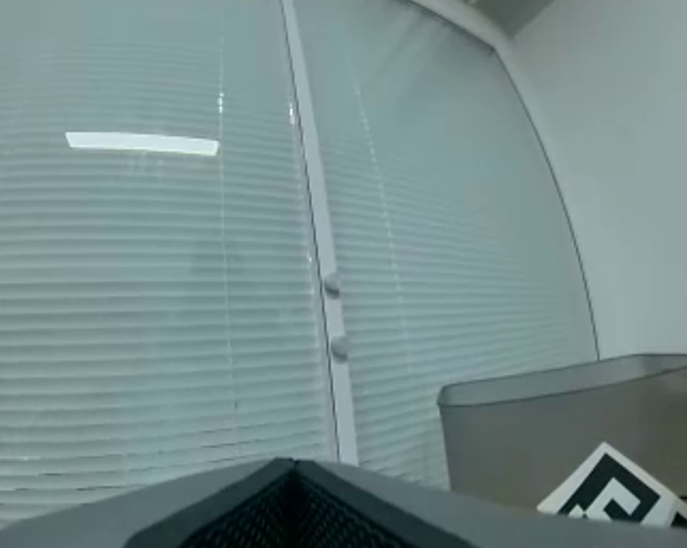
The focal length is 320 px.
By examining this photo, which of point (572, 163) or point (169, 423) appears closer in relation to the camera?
point (169, 423)

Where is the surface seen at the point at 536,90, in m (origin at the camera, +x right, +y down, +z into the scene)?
(0.919, -0.868, 1.354)

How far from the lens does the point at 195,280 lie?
1.443 ft

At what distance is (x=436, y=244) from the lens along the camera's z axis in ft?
2.343

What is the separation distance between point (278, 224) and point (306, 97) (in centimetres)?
31.3

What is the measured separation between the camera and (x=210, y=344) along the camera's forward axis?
0.424 metres

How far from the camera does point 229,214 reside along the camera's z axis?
0.497 metres

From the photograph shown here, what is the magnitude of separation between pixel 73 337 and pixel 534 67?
1990mm

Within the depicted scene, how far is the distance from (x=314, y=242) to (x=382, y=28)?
32.75 inches

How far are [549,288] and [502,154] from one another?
0.443m

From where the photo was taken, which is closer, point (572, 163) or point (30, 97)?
point (30, 97)

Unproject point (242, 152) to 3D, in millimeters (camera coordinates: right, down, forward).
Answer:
(-174, -220, 542)

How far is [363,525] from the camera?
0.063m

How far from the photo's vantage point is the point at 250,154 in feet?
1.799

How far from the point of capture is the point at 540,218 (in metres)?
1.001

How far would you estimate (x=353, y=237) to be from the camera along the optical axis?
1.992 ft

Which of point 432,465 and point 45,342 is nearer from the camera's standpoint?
point 45,342

